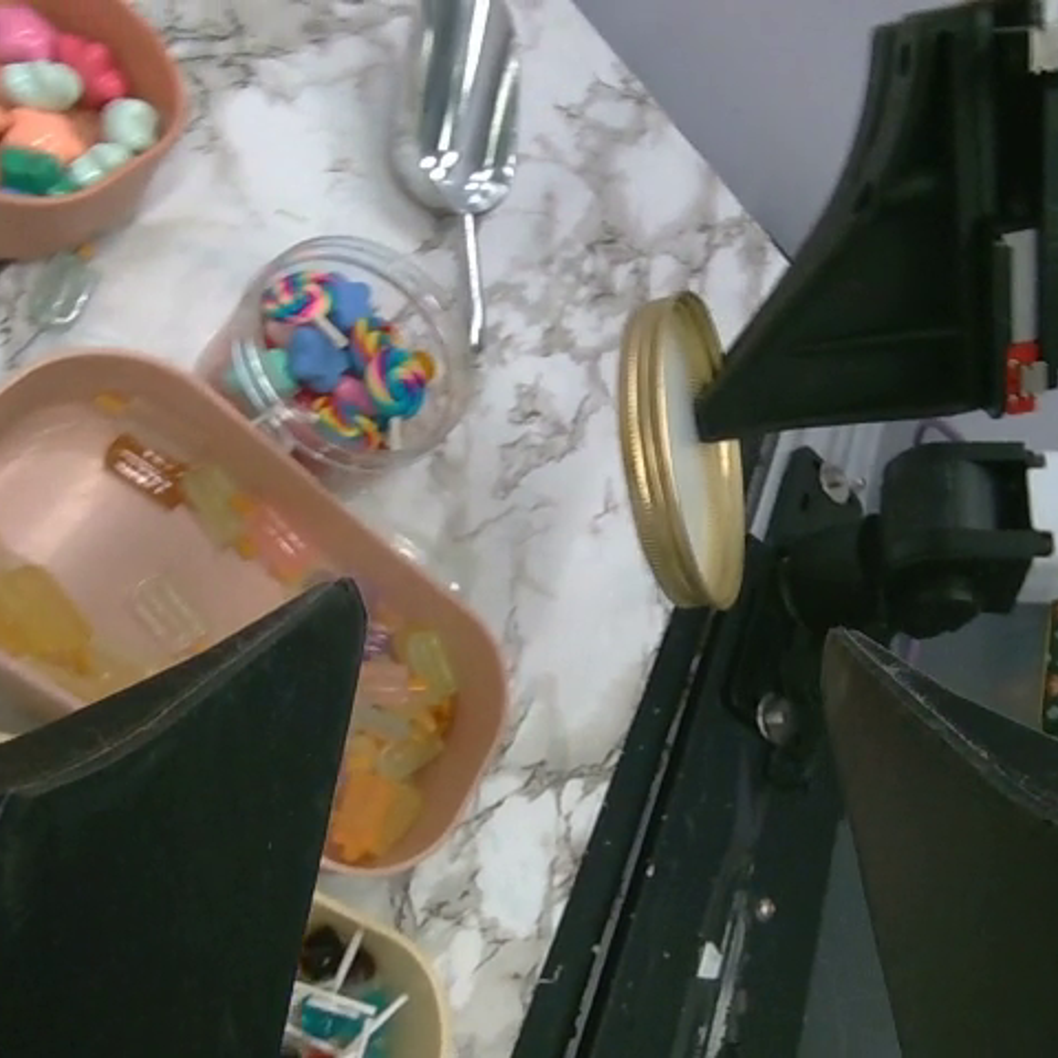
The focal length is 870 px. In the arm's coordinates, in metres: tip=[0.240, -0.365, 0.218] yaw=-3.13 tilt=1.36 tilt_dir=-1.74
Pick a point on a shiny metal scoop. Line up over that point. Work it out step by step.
Shiny metal scoop: pixel (455, 115)
Where the gripper would land: (224, 781)
Error right in the image ≈ 0.033 m
Error up in the image ≈ 0.296 m
Image right, in the arm's axes = (cos(yaw), sin(yaw)) = (cos(-3.13), sin(-3.13)) = (-1.000, -0.012)
Image up, in the arm's axes = (-sin(yaw), cos(yaw)) = (0.012, -1.000)
Move = error right · image right + error up · image up = 0.033 · (-1.000, -0.012) + 0.296 · (0.012, -1.000) = (-0.029, -0.296) m
Goal = tip + move = (0.240, -0.365) + (-0.029, -0.296) = (0.211, -0.661) m
Length of the move = √((-0.029)² + (-0.296)²) = 0.297 m
Already lined up (within 0.02 m)? 0.297 ≥ 0.02, so no
